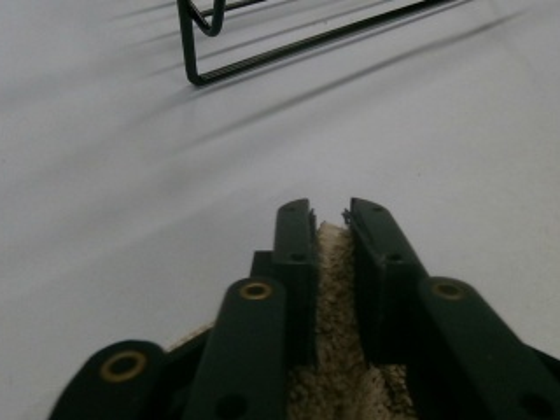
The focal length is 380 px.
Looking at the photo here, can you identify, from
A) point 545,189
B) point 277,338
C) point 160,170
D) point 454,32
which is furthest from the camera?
point 454,32

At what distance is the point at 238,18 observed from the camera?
0.179 m

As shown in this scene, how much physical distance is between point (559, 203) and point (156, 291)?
167mm

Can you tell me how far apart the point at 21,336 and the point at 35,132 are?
0.234 feet

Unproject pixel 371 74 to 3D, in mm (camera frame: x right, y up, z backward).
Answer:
(44, 64, -178)

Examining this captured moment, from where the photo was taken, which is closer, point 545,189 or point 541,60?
point 545,189

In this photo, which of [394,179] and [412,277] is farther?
[394,179]

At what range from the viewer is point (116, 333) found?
0.111 metres

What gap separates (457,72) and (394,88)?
0.132 ft

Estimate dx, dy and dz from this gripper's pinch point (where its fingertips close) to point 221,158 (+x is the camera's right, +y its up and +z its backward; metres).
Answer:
(-0.036, 0.026, -0.031)

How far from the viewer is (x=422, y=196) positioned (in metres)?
0.150

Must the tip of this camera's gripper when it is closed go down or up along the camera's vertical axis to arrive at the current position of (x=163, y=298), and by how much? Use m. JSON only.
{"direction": "down", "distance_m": 0.021}

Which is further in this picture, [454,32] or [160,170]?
[454,32]

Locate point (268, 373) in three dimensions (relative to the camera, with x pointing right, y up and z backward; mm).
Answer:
(-1, -22, -51)

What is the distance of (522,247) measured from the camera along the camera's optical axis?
0.147 metres

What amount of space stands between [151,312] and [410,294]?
0.078m

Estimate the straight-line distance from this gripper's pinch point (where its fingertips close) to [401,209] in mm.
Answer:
49

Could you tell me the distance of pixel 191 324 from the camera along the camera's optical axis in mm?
115

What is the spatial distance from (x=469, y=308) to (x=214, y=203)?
0.304 feet

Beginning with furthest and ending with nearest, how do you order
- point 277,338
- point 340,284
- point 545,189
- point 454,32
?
point 454,32, point 545,189, point 340,284, point 277,338

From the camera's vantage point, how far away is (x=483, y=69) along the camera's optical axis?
7.60 inches

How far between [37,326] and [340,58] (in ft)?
0.525

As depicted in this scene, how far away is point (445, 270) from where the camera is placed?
0.450 feet

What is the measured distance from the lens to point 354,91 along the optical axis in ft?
0.559

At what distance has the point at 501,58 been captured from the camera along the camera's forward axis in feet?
0.655

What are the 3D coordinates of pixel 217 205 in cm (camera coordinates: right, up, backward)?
(-2.2, 0.2, -13.4)

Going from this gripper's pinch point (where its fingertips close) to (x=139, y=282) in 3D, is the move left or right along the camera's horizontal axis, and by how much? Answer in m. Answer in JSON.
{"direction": "left", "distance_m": 0.057}
